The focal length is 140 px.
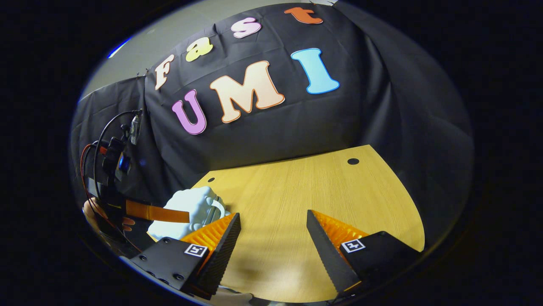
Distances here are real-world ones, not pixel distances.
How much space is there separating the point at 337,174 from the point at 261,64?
0.72 meters

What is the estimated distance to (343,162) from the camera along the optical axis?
1.887ft

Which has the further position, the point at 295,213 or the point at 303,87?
the point at 303,87

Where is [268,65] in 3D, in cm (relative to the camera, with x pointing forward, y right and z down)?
(56.0, -1.4, -55.2)

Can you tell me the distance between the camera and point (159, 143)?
939 millimetres

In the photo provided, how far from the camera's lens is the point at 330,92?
555mm

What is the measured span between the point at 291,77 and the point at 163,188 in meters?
1.41

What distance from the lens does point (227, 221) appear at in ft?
0.42

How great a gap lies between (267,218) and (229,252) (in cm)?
36.4

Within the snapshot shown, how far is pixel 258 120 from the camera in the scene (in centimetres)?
70.6

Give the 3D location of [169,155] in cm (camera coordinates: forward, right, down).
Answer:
(98.7, -91.5, -3.1)

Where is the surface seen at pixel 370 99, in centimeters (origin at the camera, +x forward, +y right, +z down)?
(52.0, 52.5, -35.4)

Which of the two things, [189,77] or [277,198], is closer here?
[277,198]

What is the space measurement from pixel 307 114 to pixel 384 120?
468 millimetres

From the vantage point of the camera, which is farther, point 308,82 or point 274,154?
point 274,154

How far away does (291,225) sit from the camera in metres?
0.37

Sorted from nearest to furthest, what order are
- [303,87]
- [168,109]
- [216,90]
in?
[303,87] < [216,90] < [168,109]

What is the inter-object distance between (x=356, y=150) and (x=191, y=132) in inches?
41.07

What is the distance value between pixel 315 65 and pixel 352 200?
0.69 m

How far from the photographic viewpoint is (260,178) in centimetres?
70.1

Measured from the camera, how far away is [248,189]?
25.21 inches

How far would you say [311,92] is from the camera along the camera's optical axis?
0.58m

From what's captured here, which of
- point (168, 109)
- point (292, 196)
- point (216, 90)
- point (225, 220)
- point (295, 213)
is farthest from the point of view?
point (168, 109)
